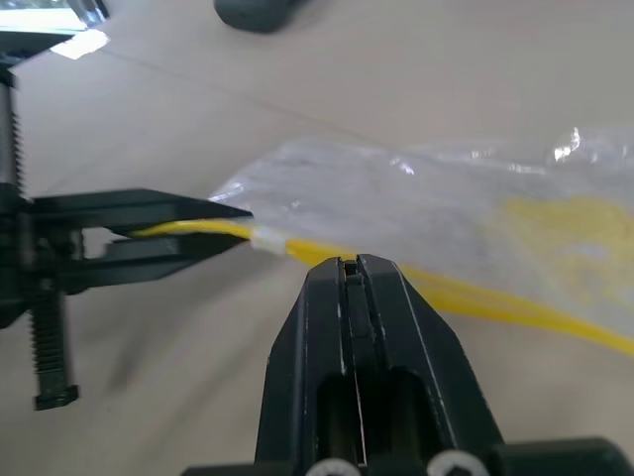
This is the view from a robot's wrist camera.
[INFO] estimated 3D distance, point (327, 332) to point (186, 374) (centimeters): 14
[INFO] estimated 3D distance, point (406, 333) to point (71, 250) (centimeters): 15
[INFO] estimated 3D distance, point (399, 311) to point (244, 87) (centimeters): 33
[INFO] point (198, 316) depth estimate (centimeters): 19
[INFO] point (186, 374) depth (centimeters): 18
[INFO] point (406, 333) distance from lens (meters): 0.06
